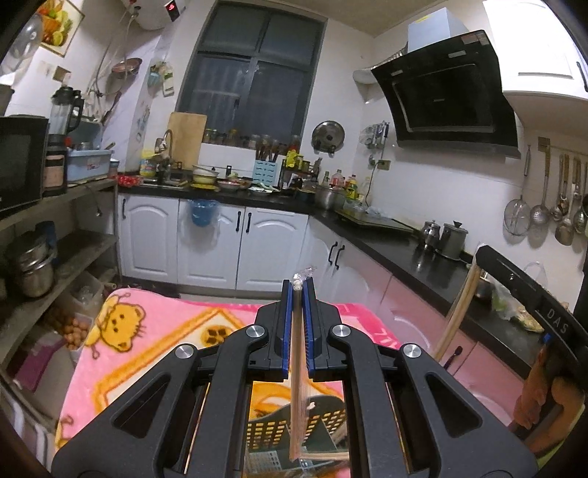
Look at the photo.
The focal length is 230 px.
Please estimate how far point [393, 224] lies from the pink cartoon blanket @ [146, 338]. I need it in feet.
around 3.9 feet
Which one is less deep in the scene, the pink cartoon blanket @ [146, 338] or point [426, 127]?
the pink cartoon blanket @ [146, 338]
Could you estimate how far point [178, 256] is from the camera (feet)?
around 4.3 feet
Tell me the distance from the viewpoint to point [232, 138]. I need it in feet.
around 5.7 feet
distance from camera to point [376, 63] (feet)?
around 5.4 feet
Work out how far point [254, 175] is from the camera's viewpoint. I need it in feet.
around 5.9 feet
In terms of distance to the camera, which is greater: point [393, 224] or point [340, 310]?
point [393, 224]
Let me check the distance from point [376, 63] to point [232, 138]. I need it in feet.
around 5.2 feet
